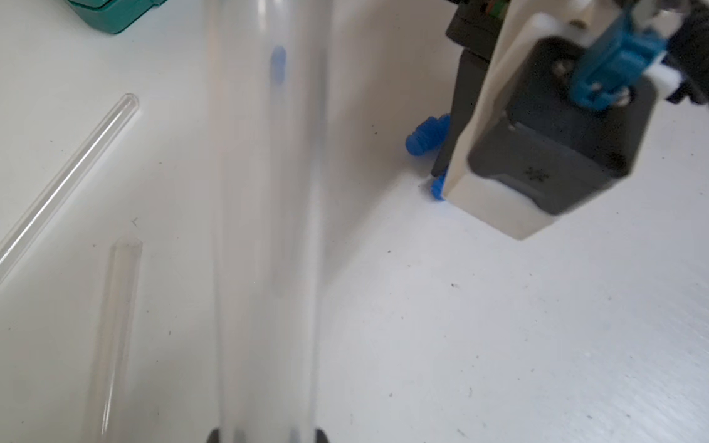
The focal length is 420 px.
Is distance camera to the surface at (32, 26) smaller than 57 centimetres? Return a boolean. True
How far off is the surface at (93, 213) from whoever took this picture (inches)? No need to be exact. About 10 inches
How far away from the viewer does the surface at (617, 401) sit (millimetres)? About 220 millimetres
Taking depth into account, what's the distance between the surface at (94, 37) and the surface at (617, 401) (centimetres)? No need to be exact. About 40 centimetres
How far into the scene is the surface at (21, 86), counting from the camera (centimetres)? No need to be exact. About 28 centimetres
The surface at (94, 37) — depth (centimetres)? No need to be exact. About 30 centimetres
